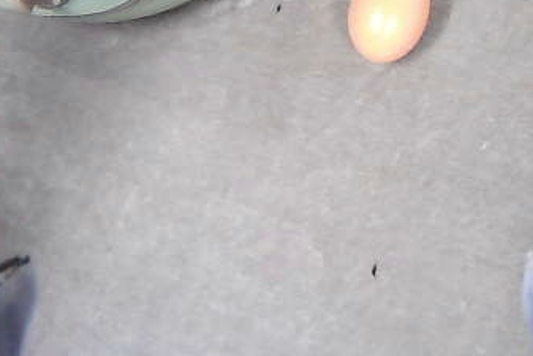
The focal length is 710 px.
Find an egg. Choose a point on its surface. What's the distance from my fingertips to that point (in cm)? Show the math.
Where the fingertips would meet: at (295, 276), depth: about 13.4 cm
Egg: at (389, 5), depth: about 37.3 cm
Forward = object depth - fingertip depth = 37.3 - 13.4 = 23.9 cm
Right of the fingertips: about 4.9 cm
Down from the fingertips: about -9.6 cm
Straight-line distance = sqrt(forward^2 + right^2 + down^2) = sqrt(23.9^2 + 4.9^2 + (-9.6)^2) = 26.2 cm
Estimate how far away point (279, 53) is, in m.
0.418
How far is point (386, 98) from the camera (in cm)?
39.7
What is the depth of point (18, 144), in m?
0.433
